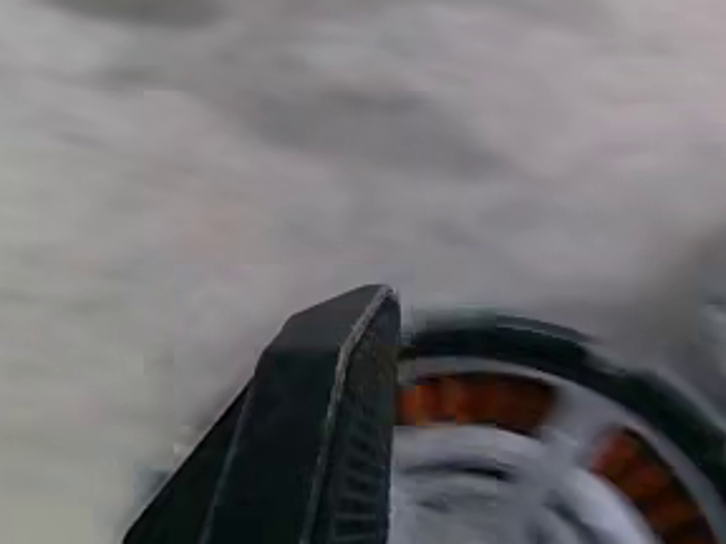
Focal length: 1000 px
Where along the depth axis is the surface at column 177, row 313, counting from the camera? 19.4 cm
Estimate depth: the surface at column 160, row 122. 22.5 cm
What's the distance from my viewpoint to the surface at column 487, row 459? 14.1 cm
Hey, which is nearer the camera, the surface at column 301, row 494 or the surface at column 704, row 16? the surface at column 301, row 494
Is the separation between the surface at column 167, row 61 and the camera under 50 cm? yes
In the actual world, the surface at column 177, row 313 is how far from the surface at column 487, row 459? 7.7 cm
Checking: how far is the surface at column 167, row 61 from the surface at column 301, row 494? 18.2 cm
